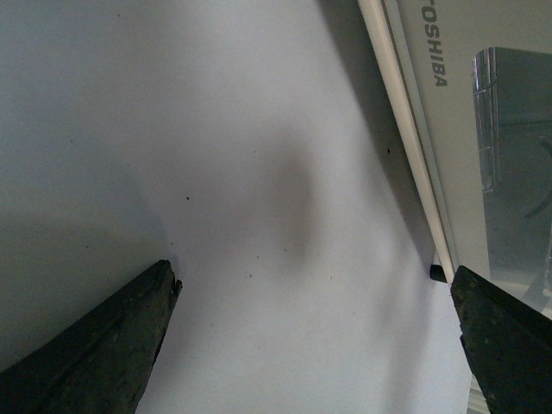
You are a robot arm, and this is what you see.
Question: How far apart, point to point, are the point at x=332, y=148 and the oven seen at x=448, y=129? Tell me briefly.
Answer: roughly 6.0cm

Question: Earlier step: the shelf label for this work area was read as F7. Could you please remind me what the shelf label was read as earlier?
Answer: The shelf label was read as F7.

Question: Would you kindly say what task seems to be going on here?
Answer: The gripper seems to be positioned near an appliance, but the exact task isn't clear from this photo.

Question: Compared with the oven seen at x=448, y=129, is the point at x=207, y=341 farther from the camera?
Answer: Nope.

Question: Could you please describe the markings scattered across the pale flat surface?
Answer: Small dark specks

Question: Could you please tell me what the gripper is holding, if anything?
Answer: The gripper does not appear to be holding anything, as the space between its dark fingers looks empty.

